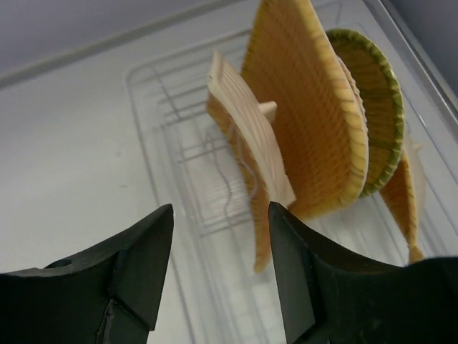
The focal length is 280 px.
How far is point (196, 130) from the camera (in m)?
0.421
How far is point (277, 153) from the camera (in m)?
0.220
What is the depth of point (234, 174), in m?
0.397
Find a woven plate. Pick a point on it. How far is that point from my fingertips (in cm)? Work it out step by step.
Where the fingertips would meet: pixel (220, 210), depth ≈ 14.9 cm
Woven plate: pixel (371, 71), depth ≈ 24.6 cm
Ahead = object depth - fingertip depth = 24.6 - 14.9 = 9.7 cm
Right of the fingertips ≈ 12.9 cm
Down from the fingertips ≈ -10.9 cm
Straight-line distance = √(ahead² + right² + down²) = √(9.7² + 12.9² + (-10.9)²) = 19.5 cm
